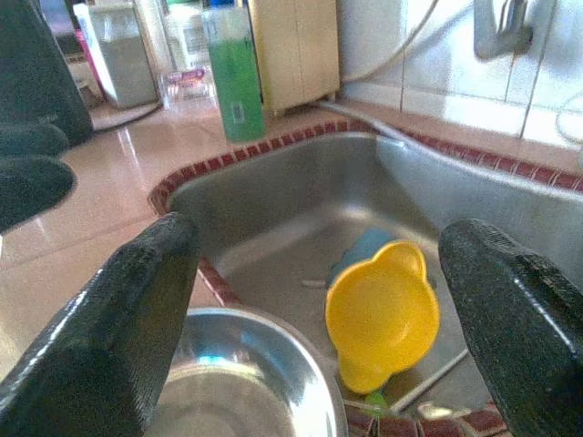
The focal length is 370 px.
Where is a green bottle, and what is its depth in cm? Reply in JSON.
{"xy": [228, 27], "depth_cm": 45.3}
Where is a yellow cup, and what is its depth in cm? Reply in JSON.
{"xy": [381, 302], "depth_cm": 35.7}
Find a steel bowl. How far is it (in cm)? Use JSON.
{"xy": [246, 377], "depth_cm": 19.7}
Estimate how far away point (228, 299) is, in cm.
25.4
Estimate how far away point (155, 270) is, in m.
0.069
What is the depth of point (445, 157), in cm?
42.9
